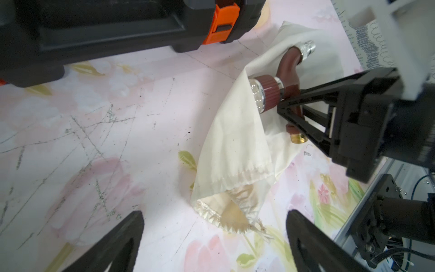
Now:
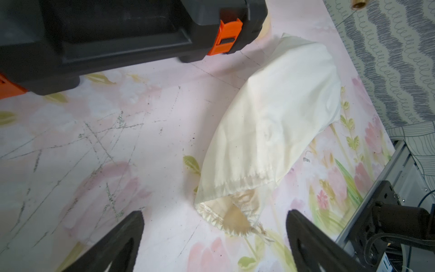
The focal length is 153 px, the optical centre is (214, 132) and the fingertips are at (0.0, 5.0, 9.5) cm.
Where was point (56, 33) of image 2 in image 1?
[32, 17]
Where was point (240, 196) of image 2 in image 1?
[238, 192]
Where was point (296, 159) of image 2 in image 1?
[296, 153]
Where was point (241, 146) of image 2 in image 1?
[238, 140]
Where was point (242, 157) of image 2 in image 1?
[240, 150]
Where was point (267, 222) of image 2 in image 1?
[266, 218]
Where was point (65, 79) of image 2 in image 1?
[46, 69]
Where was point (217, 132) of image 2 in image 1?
[213, 125]
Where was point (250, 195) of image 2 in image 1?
[249, 191]
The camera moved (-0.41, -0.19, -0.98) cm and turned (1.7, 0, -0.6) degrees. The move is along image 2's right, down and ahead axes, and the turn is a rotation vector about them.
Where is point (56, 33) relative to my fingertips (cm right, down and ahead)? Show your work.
Match in image 1: (32, 17)
Lens distortion: small
With the camera's turn undone = (32, 17) rotated by (-1.7, 0, 0.6) degrees = (37, 22)
Parallax in x = 37 - 56 = -19 px
Pixels from centre = 37 - 214 = -177 px
Depth = (focal length * move right - pixels from centre * move ahead) / parallax = (153 * (-0.41) - (-177) * (-0.98)) / (-19) = (-62.73 - 173.46) / (-19) = -236.19 / (-19) = 12.4 cm
Right of the camera: about -12.9 cm
Down from the camera: about -7.5 cm
From the fingertips = (right, down, depth) - fingertips = (-12.9, -7.5, 12.4) - (0.0, 5.0, 9.5) = (-12.9, -12.5, 2.9) cm
Between the fingers? no
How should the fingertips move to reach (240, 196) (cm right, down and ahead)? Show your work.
Match in image 1: (238, 192)
Lens distortion: small
With the camera's turn undone = (238, 192) rotated by (-1.7, 0, 0.6) degrees = (238, 198)
Parallax in x = 238 - 240 = -2 px, too small to triangulate
Depth: about 16.9 cm
Right of the camera: about 2.8 cm
Down from the camera: about 6.6 cm
From the fingertips = (right, down, depth) - fingertips = (2.8, 6.6, 16.9) - (0.0, 5.0, 9.5) = (2.8, 1.6, 7.4) cm
Between the fingers? no
